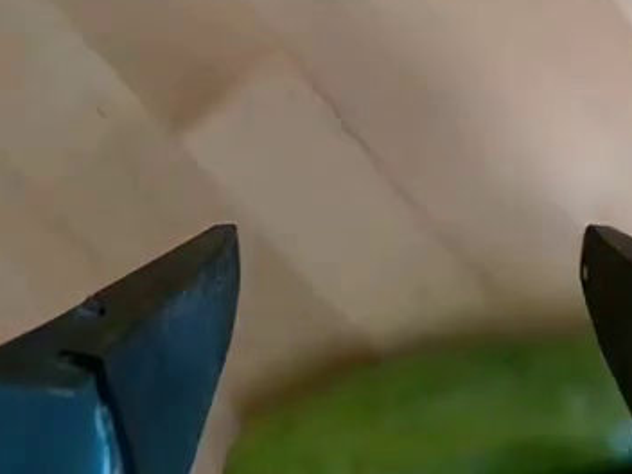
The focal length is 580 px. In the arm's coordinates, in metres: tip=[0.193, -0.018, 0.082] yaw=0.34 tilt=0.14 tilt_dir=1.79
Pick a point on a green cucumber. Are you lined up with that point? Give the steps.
Green cucumber: at (424, 410)
Where the gripper would land: (396, 153)
Error right in the picture ~ 0.011 m
Error up in the picture ~ -0.090 m
Picture right, in the arm's axes = (cos(yaw), sin(yaw)) = (cos(0.34), sin(0.34)) = (0.943, 0.333)
Picture up, in the arm's axes = (-sin(yaw), cos(yaw)) = (-0.333, 0.943)
Move = error right * picture right + error up * picture up = 0.011 * (0.943, 0.333) + (-0.090) * (-0.333, 0.943) = (0.040, -0.081) m
New position = tip + move = (0.193, -0.018) + (0.040, -0.081) = (0.233, -0.099) m
Length of the move = sqrt(0.040**2 + (-0.081)**2) = 0.090 m
Lined up (within 0.02 m)? 0.090 >= 0.02, so no
